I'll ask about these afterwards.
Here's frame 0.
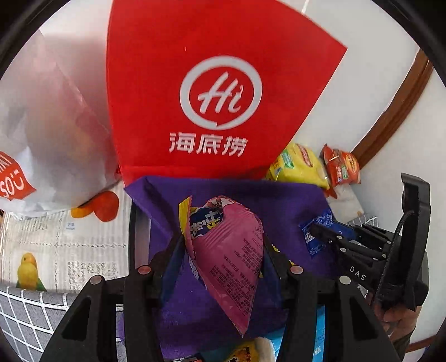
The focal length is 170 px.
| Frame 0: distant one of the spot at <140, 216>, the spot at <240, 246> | the spot at <140, 216> |
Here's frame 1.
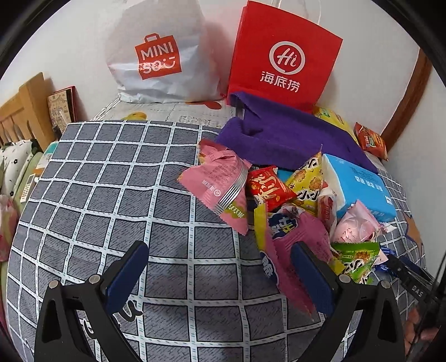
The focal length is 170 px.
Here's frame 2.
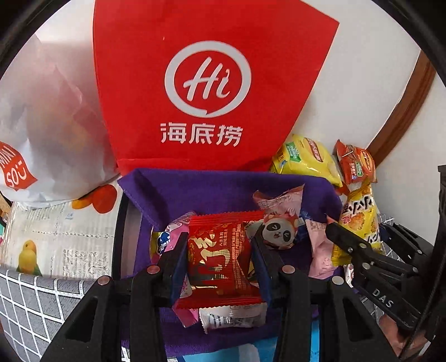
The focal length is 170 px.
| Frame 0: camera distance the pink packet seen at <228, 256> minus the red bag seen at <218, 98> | -0.059m |
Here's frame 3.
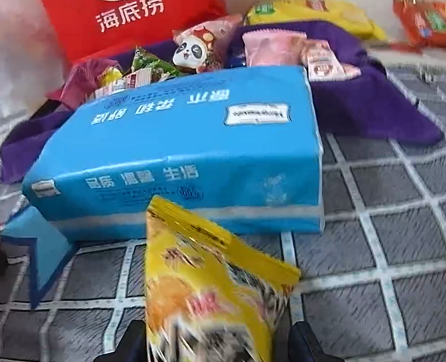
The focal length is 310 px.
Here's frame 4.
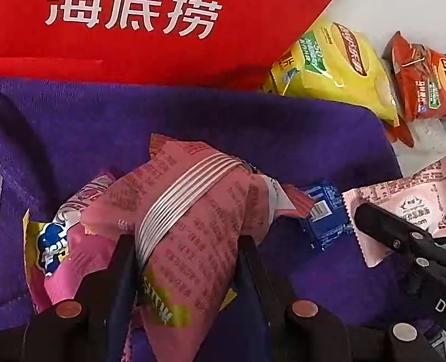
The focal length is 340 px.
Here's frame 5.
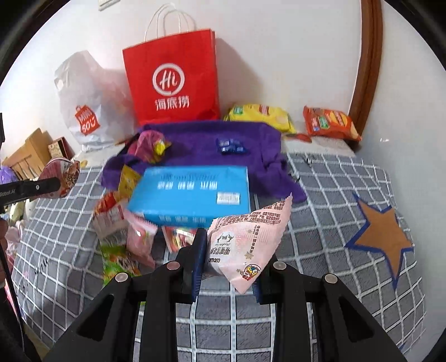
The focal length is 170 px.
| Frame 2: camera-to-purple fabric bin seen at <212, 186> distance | 0.235m |
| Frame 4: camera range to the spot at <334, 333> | 0.069m |
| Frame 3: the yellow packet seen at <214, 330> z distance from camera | 0.084m |
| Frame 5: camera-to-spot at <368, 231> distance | 0.204m |
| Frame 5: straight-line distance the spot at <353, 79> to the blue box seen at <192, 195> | 0.614m |
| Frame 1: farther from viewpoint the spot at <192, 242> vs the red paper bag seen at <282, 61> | the red paper bag seen at <282, 61> |
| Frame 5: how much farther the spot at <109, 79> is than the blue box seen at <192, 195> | 0.127m |
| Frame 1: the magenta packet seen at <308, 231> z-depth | 0.116m |
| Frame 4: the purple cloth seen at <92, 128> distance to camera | 0.203m |
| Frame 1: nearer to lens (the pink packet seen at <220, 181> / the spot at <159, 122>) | the pink packet seen at <220, 181> |
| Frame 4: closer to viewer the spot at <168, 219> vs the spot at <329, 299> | the spot at <168, 219> |
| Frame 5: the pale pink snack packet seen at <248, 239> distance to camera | 0.083m |
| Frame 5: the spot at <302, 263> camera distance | 0.190m |
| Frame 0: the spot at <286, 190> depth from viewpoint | 0.287m |
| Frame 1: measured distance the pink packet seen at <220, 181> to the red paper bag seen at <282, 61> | 0.334m |
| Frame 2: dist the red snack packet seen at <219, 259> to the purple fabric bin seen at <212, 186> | 0.141m |
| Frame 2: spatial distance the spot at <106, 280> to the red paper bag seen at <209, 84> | 0.175m |
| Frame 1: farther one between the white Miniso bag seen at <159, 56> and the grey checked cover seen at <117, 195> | the white Miniso bag |
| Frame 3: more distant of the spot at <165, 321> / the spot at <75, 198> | the spot at <75, 198> |
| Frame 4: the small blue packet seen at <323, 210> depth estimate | 0.246m |
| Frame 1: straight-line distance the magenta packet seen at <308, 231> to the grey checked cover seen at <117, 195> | 0.194m |
